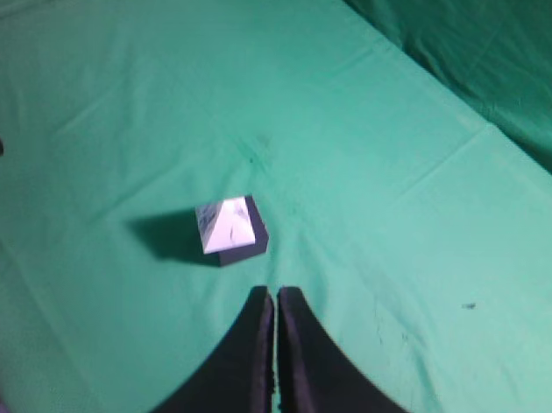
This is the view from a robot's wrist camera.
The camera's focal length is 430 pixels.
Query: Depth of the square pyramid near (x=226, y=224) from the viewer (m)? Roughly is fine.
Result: 0.48 m.
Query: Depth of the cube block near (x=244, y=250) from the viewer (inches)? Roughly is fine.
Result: 20 in.
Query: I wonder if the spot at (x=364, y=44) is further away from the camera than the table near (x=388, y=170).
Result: Yes.
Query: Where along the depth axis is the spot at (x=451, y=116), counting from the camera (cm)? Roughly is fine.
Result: 71 cm.
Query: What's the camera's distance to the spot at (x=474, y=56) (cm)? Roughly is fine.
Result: 71 cm.
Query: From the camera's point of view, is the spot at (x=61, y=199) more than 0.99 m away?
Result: No.
